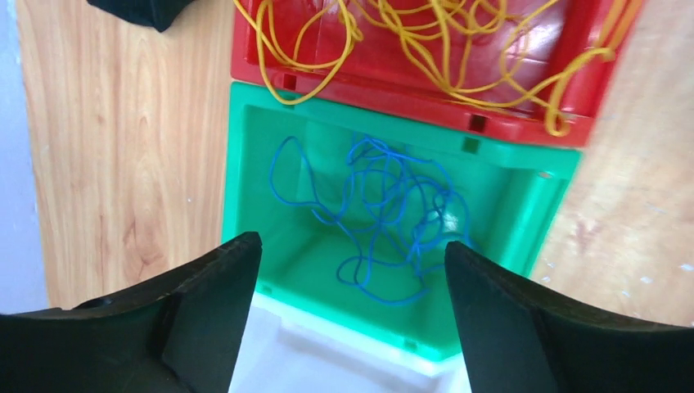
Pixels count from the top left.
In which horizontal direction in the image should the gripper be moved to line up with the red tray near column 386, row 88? Right
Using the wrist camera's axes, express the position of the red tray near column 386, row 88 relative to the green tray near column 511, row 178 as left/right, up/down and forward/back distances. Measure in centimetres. Left 8.1 cm, up 3.8 cm, back 5.2 cm
